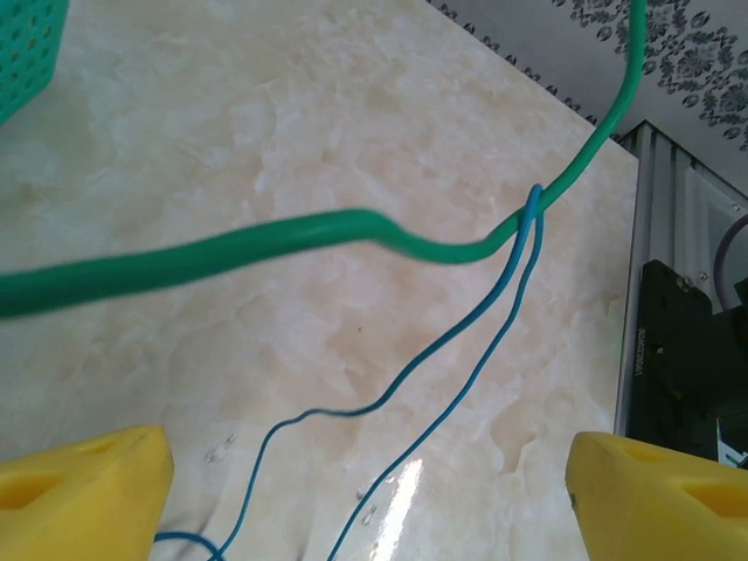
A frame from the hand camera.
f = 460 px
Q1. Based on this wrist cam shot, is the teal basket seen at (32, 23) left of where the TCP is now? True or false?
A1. true

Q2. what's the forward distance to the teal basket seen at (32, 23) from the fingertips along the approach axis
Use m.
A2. 0.151m

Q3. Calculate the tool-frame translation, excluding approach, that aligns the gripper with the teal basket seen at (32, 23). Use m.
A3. left 0.143m and up 0.086m

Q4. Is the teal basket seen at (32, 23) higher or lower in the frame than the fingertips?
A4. higher

